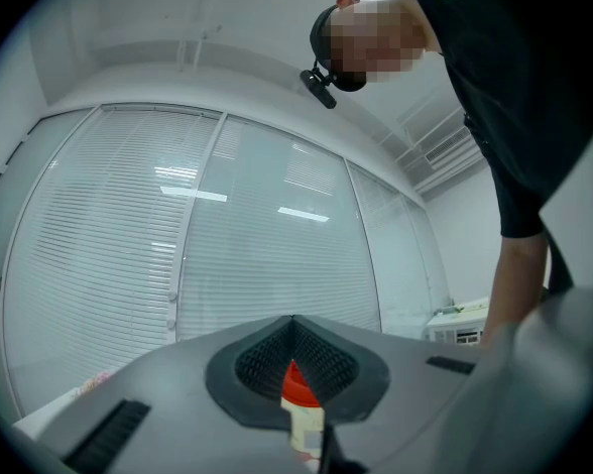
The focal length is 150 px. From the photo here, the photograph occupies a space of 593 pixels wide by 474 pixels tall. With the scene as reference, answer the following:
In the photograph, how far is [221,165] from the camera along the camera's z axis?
0.69 metres

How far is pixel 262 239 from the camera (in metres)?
0.68

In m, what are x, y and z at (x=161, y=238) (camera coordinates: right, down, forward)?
(-0.529, 0.004, 0.476)

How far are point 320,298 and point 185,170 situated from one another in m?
0.91

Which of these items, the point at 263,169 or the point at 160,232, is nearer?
the point at 160,232

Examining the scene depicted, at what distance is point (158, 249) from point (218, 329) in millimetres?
385

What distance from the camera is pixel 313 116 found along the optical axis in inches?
54.58

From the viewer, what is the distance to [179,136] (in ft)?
2.05

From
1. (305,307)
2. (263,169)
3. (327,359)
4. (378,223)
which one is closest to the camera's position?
(327,359)

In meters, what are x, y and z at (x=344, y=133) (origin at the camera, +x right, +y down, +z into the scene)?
(0.584, -1.242, 1.593)

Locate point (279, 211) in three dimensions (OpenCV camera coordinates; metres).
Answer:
(-0.085, -0.133, 0.774)

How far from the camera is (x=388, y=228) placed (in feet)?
4.29

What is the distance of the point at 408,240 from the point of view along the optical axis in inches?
58.76

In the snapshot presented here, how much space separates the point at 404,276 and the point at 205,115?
2.02m

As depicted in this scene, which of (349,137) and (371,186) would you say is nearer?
(371,186)

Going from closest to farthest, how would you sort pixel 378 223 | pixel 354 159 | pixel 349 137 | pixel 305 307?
1. pixel 305 307
2. pixel 378 223
3. pixel 354 159
4. pixel 349 137

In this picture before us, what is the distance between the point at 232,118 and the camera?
2.754 ft

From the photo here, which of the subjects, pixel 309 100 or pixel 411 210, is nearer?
pixel 309 100

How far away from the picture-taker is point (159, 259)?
45.2 cm

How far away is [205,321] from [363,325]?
2.755ft

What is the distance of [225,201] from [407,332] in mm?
1652

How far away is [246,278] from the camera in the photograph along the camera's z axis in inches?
23.28

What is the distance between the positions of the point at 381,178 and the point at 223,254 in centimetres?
182.1
